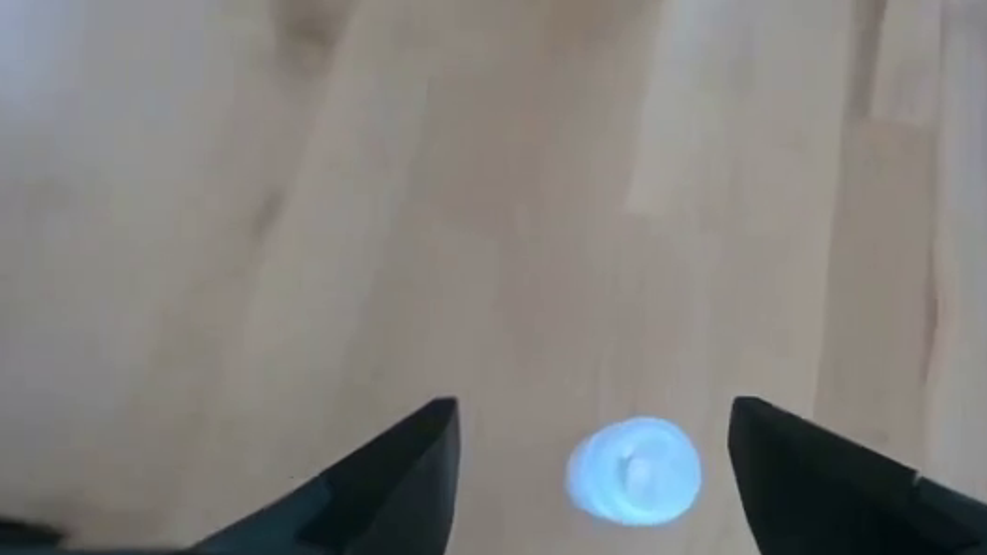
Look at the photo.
how much do i slide the jaws over and up or down so they're lined up on the small white medicine bottle seen at (632, 473)
Tell me briefly. Adjust 1.9 centimetres to the right and 4.5 centimetres down.
how far forward along the tool axis is the small white medicine bottle seen at (632, 473) relative to the finger tips
Tell me briefly. Roughly 5.4 centimetres ahead of the tips.
